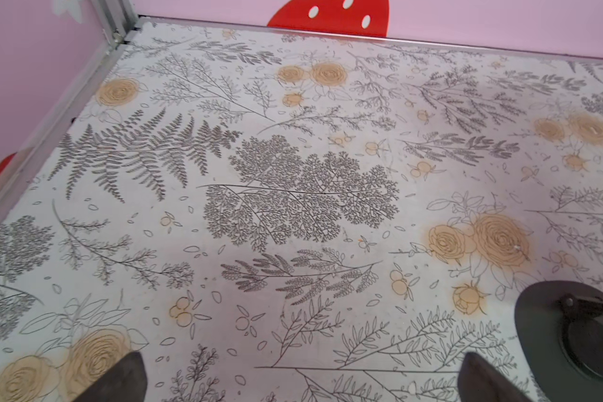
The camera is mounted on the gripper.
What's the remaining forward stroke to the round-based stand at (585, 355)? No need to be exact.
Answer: 6 centimetres
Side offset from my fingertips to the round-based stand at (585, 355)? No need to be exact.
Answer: 16 centimetres to the right
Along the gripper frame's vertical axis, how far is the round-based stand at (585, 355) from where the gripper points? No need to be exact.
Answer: 8 centimetres down
